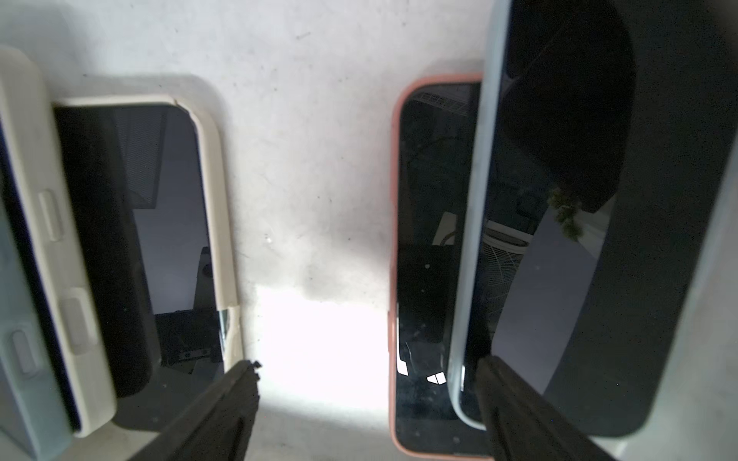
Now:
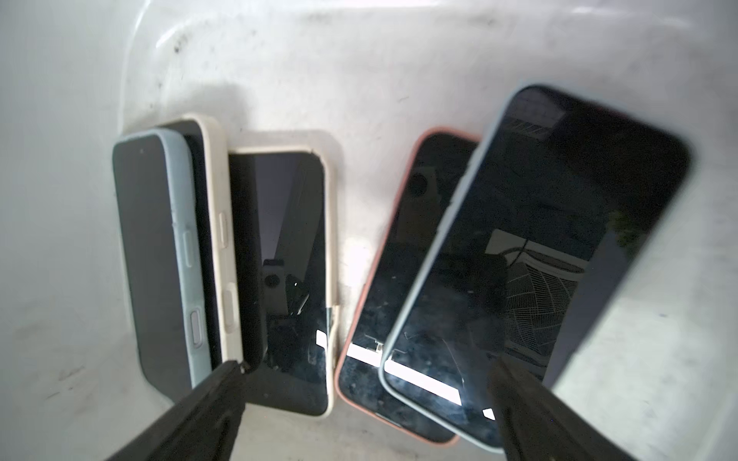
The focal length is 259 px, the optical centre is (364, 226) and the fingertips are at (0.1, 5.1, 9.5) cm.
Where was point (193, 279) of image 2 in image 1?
[8, 287]
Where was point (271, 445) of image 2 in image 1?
out of view
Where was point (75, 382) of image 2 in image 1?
out of view
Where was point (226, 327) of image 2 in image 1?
[73, 346]
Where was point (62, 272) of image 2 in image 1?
out of view
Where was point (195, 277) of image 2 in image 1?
[12, 284]
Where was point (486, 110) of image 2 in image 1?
[408, 55]
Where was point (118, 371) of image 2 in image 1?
out of view
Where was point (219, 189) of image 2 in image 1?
[34, 157]
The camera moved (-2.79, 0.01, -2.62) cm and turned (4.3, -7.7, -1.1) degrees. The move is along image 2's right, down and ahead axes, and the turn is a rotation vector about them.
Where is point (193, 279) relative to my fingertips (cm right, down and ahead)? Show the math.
Match in image 1: (8, 287)
Lens distortion: small
With the camera's turn undone = (8, 287) rotated by (-4.3, 7.7, 1.1) degrees = (87, 291)
Shift in x = 87 - 193 = -106 px
Pixels from centre = 87 - 364 = -277 px
Depth = (focal length * move right - pixels from centre * move ahead) / shift = (259 * (-2.79) - (-277) * (-2.62)) / (-106) = (-722.61 - 725.74) / (-106) = -1448.35 / (-106) = 13.7 cm
Right of the camera ≈ -9.1 cm
Down from the camera ≈ 2.6 cm
Offset = (right, down, depth) - fingertips = (-9.1, 2.6, 13.7) - (0.1, 5.1, 9.5) = (-9.2, -2.5, 4.2) cm
Between the fingers? no
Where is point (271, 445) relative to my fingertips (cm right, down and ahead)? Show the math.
Match in image 1: out of view, so can't triangulate
Estimated depth ≈ 16.3 cm
Right of the camera ≈ -5.9 cm
Down from the camera ≈ 12.9 cm
Offset = (right, down, depth) - fingertips = (-5.9, 12.9, 16.3) - (0.1, 5.1, 9.5) = (-6.0, 7.8, 6.8) cm
Between the fingers? no
